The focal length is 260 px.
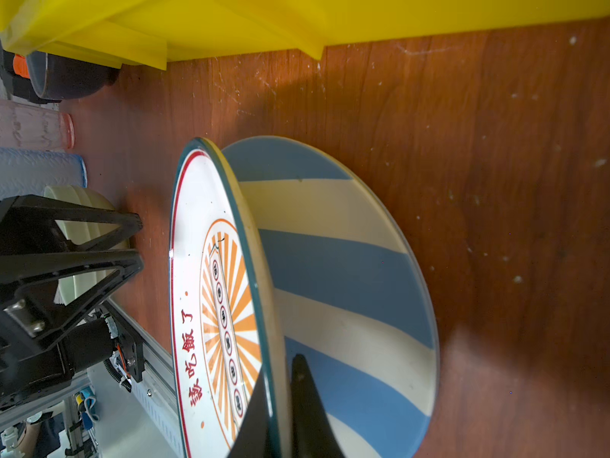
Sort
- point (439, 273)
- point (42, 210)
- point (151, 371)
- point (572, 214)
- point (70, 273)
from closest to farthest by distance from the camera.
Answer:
1. point (572, 214)
2. point (439, 273)
3. point (70, 273)
4. point (42, 210)
5. point (151, 371)

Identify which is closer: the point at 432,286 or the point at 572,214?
the point at 572,214

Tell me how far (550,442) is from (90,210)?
0.962 ft

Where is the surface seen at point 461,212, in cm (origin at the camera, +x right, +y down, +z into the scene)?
(6.3, -0.7, 11.0)

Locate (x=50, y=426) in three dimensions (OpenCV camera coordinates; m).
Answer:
(-0.966, 0.706, 0.905)

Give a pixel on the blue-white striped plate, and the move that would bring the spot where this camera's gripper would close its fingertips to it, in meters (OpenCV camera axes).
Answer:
(348,258), offset (0.030, -0.035, 0.036)

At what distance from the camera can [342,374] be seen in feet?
0.477

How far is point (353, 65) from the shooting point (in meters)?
0.125

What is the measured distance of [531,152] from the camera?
0.313 ft

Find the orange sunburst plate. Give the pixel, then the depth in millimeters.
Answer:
[210, 297], 184 millimeters

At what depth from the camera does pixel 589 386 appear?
0.097 meters

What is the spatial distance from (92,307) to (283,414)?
0.616 ft

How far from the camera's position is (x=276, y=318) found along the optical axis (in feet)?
0.218

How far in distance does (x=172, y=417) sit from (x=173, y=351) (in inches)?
6.57

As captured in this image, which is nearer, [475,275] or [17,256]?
[475,275]

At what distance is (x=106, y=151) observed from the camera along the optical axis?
34.1 cm

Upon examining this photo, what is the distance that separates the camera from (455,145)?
10.7 cm

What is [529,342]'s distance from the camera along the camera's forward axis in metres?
0.104

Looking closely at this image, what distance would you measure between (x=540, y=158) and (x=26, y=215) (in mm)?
298
